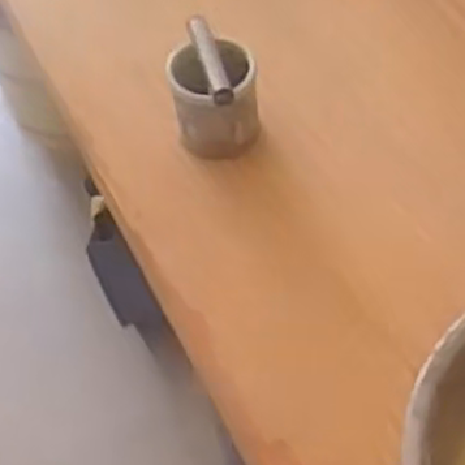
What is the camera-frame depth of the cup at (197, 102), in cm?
87.4
